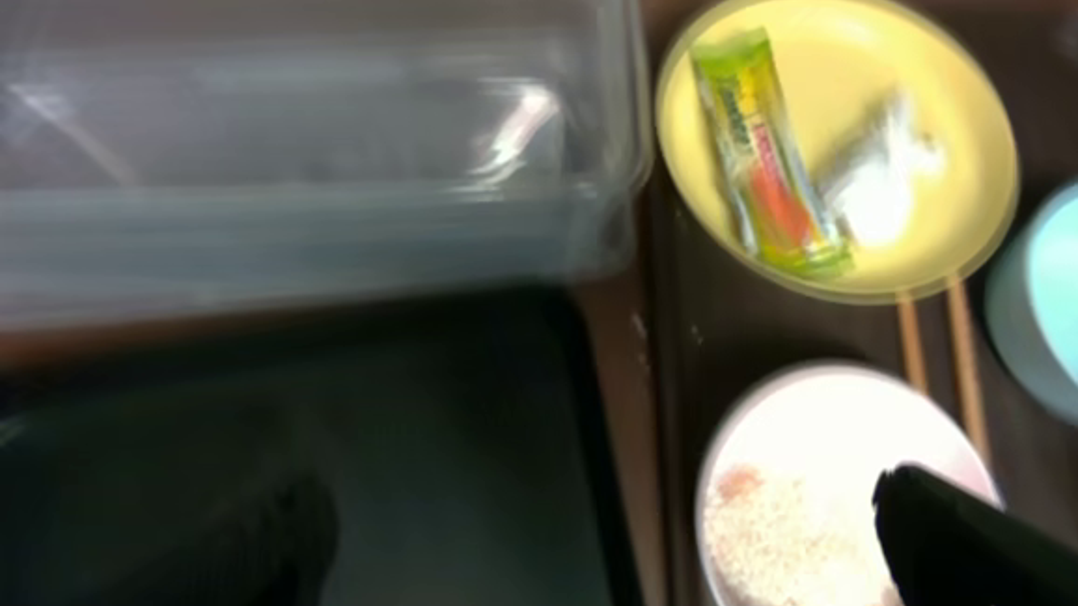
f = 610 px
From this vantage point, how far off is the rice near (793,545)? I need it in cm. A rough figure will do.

approximately 27 cm

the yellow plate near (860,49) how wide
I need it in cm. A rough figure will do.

approximately 19 cm

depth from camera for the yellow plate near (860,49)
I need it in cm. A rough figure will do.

approximately 34 cm

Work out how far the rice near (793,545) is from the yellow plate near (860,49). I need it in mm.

approximately 269 mm

